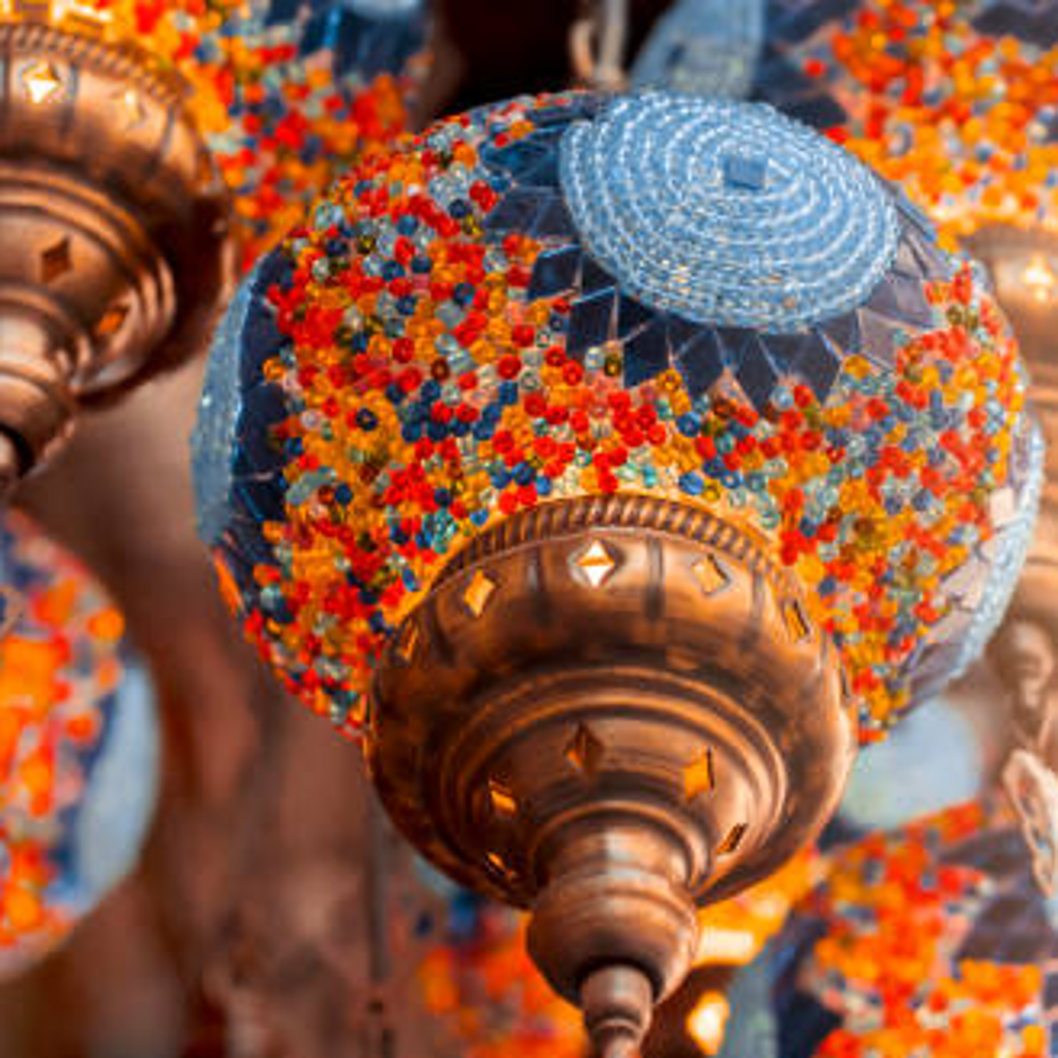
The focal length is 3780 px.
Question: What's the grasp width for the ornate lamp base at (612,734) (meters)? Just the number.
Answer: 0.091

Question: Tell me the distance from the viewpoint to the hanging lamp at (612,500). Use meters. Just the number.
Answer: 0.729

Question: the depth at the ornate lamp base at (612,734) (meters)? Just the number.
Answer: 0.716

